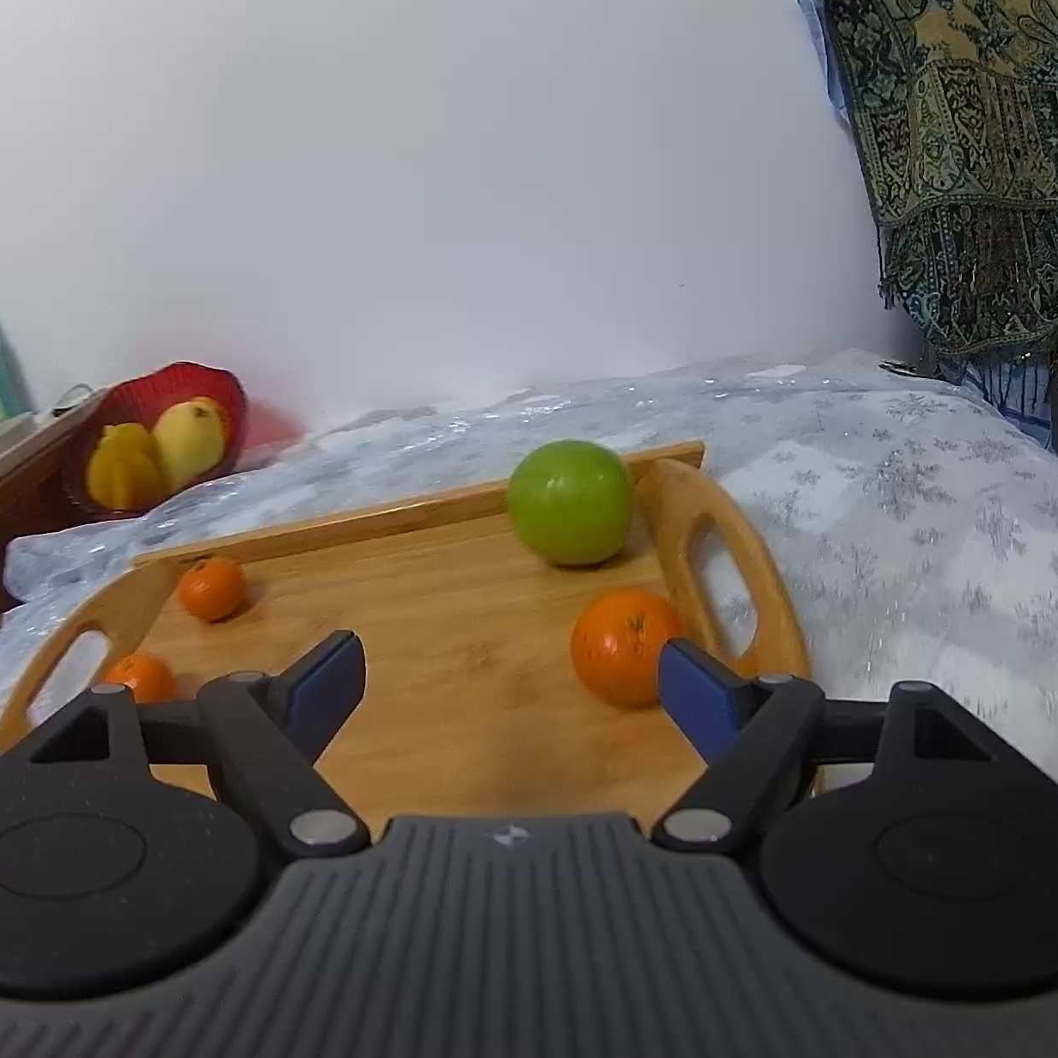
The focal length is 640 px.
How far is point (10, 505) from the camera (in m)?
0.497
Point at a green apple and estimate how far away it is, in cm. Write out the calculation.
Position in the image: (571, 493)
Edge pixels: (507, 503), (632, 503)
Span in the image = 632 - 507 = 125 px
Real span ~ 5.7 cm
Distance from the camera = focal length * real span / span in the image = 640 * 5.7 / 125 = 29.2 cm
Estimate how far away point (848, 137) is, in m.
0.545
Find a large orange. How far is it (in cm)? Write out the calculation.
Position in the image: (618, 637)
Edge pixels: (603, 697), (643, 589)
Span in the image = sqrt((643 - 603)**2 + (697 - 589)**2) = 115 px
Real span ~ 4.1 cm
Distance from the camera = focal length * real span / span in the image = 640 * 4.1 / 115 = 22.8 cm
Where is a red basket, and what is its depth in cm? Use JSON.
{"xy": [141, 400], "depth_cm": 64.8}
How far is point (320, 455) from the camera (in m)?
0.608
